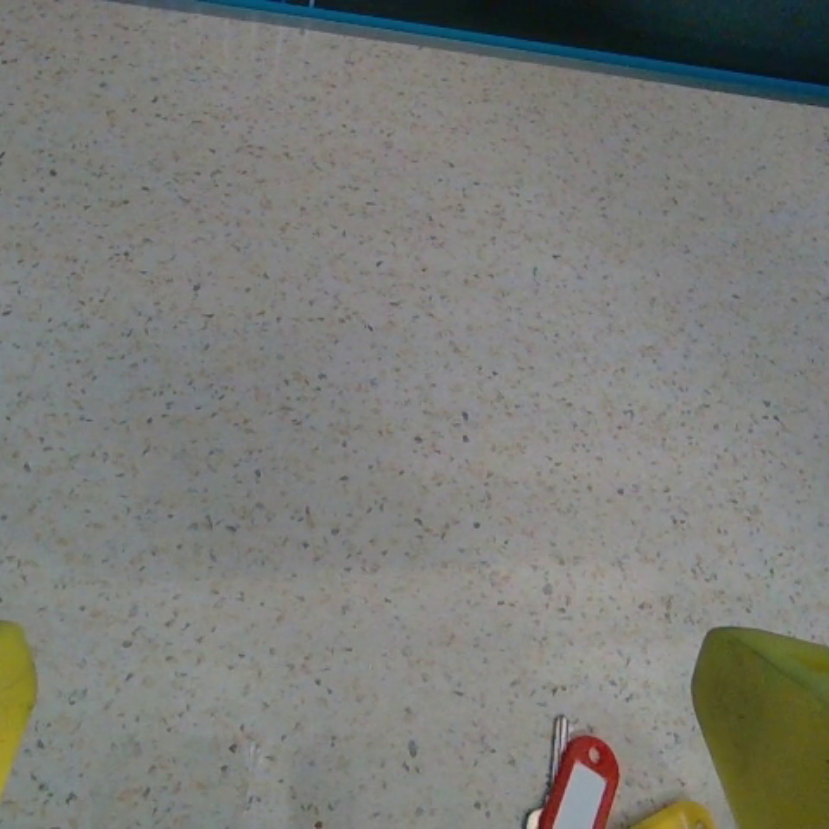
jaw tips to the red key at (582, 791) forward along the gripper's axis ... 89 millimeters.
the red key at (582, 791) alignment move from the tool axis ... Right 82 millimeters, then down 163 millimeters.
